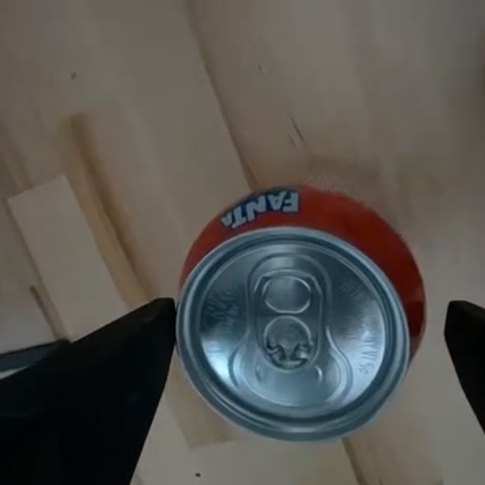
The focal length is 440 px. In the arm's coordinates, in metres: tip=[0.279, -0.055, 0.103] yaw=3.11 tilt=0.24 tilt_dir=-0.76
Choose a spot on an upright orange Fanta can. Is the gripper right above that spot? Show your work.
Upright orange Fanta can: pixel (299, 324)
Spot straight below the gripper: (315, 322)
Offset right in the picture ~ -0.002 m
Offset up in the picture ~ 0.004 m
Picture right, in the arm's axes = (cos(yaw), sin(yaw)) = (cos(3.11), sin(3.11)) = (-1.000, 0.032)
Picture up, in the arm's axes = (-sin(yaw), cos(yaw)) = (-0.032, -1.000)
Move = offset right * picture right + offset up * picture up = -0.002 * (-1.000, 0.032) + 0.004 * (-0.032, -1.000) = (0.002, -0.004) m
Target = tip + move = (0.279, -0.055) + (0.002, -0.004) = (0.281, -0.059) m
Length of the move = sqrt(0.002**2 + (-0.004)**2) = 0.004 m
Lined up (within 0.02 m)? 0.004 < 0.02, so yes
